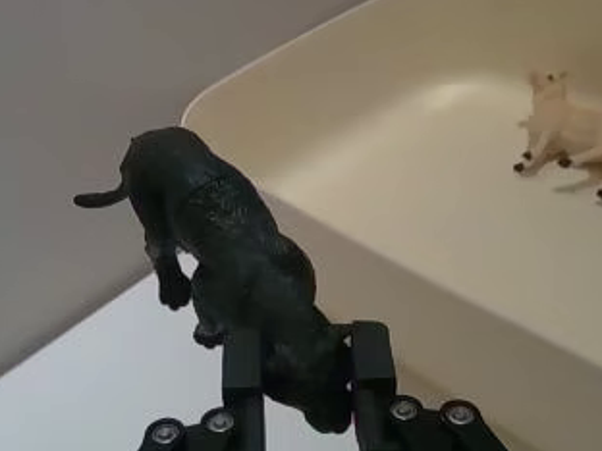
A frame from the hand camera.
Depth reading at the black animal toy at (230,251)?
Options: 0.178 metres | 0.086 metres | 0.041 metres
0.178 metres
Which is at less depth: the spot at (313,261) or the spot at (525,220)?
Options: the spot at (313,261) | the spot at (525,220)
the spot at (313,261)
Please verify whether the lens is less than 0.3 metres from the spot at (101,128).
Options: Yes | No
No
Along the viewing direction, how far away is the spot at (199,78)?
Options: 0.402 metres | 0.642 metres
0.402 metres
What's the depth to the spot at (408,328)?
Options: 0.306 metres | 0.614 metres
0.306 metres
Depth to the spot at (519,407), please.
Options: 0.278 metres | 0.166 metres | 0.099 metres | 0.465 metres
0.278 metres
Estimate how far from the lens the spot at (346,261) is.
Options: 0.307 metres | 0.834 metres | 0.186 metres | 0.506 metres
0.307 metres
